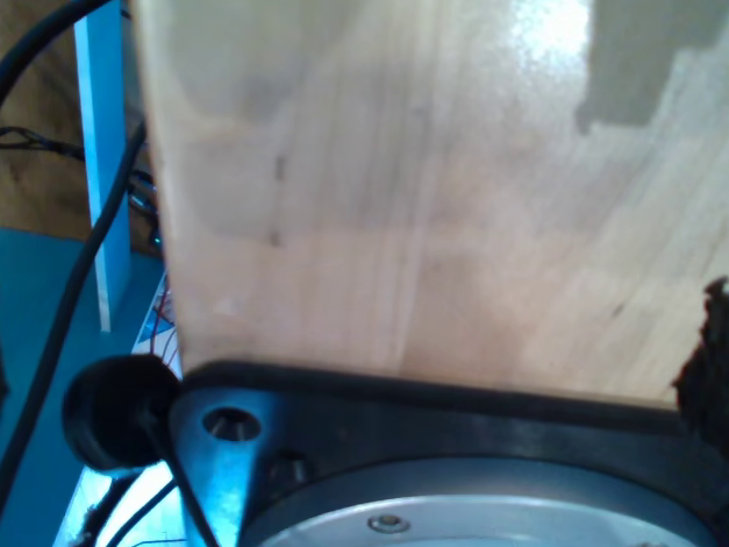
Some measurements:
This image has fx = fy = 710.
Operator: Which has the larger distance to the camera, the black base plate at pixel (456, 414) or the point at (671, 258)? Answer in a sentence.
Robot: The farther one is the black base plate at pixel (456, 414).
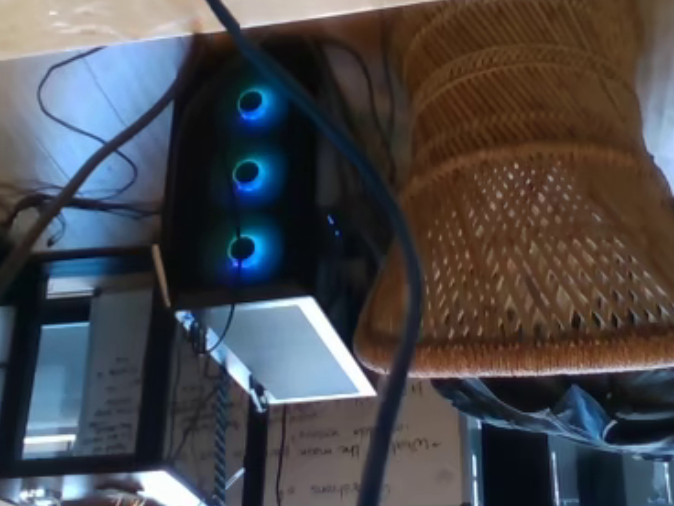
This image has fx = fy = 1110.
Operator: Which has the larger distance to the camera, the point at (486, 173) or the point at (378, 120)? Answer in a sentence.
Robot: The farther one is the point at (378, 120).
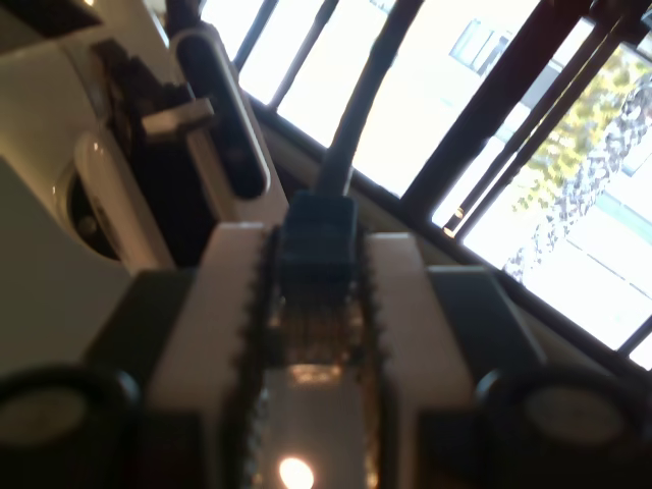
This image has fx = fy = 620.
Operator: Which has the larger distance to the camera, the point at (345, 311) or the point at (508, 145)? Answer in a sentence.
Robot: The farther one is the point at (508, 145).
